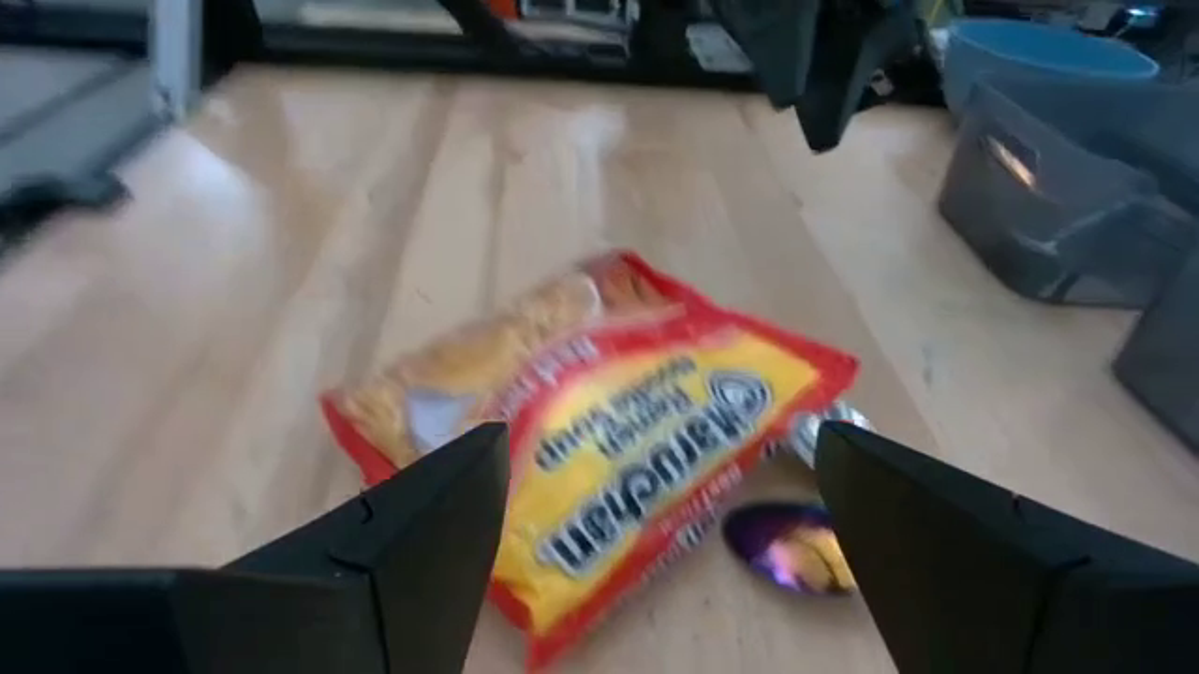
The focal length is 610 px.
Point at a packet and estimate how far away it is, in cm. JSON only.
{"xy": [647, 386], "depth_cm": 20.1}
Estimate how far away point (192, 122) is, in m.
0.418
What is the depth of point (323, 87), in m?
0.485
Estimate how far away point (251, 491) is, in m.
0.205
